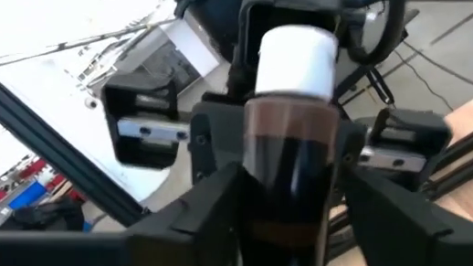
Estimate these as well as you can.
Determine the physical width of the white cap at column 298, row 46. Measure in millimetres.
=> ~25 mm
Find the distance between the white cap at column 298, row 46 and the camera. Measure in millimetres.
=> ~97 mm
